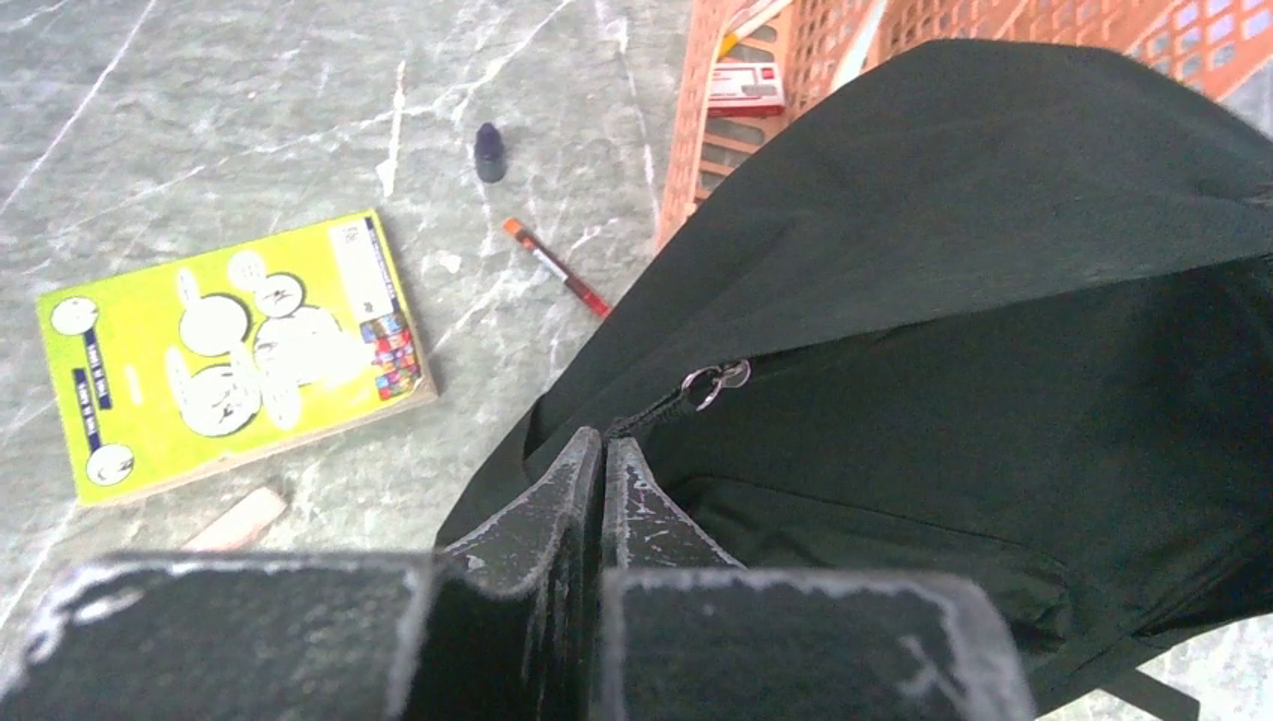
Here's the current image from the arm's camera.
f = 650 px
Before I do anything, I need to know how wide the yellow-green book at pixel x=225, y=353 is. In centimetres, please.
Approx. 13.2 cm

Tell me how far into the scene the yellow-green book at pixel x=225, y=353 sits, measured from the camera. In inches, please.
Approx. 15.1 in

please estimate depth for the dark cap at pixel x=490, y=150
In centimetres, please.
Approx. 42.8 cm

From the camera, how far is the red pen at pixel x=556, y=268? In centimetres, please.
Approx. 45.3 cm

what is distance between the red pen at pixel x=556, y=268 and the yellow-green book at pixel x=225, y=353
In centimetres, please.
Approx. 21.1 cm

